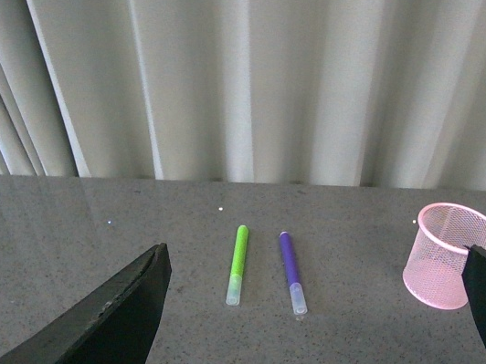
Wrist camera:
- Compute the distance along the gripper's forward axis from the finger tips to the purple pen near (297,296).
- 0.226 m.
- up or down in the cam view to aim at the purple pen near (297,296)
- Down.
